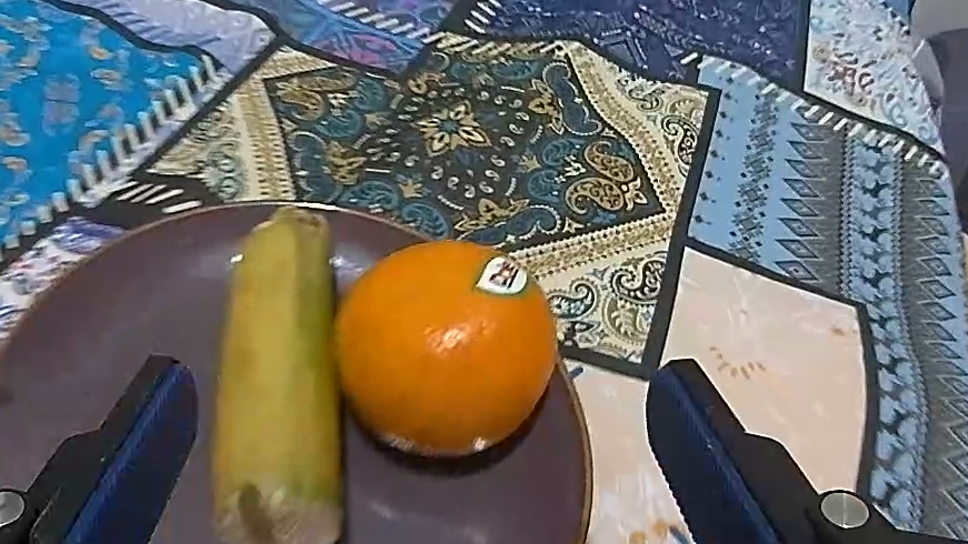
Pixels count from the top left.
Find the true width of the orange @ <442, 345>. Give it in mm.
The orange @ <442, 345>: about 64 mm.
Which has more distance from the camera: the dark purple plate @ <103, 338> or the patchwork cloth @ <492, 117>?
the patchwork cloth
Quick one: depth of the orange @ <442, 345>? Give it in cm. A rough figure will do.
The camera is 18 cm from the orange @ <442, 345>.
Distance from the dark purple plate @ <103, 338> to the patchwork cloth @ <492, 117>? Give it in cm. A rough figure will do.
~20 cm
